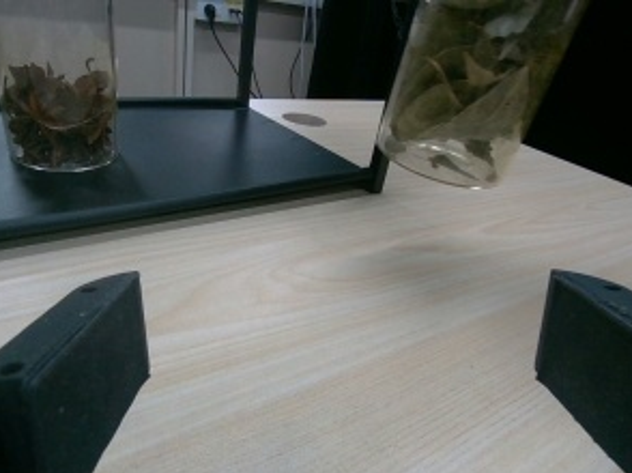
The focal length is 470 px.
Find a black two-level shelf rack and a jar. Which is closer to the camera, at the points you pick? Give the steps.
Black two-level shelf rack: at (209, 155), depth ≈ 34.0 cm
Jar: at (486, 46), depth ≈ 18.7 cm
Depths: 18.7 < 34.0
Answer: jar
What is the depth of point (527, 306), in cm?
24.9
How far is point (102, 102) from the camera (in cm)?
27.6
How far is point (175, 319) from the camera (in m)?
0.195
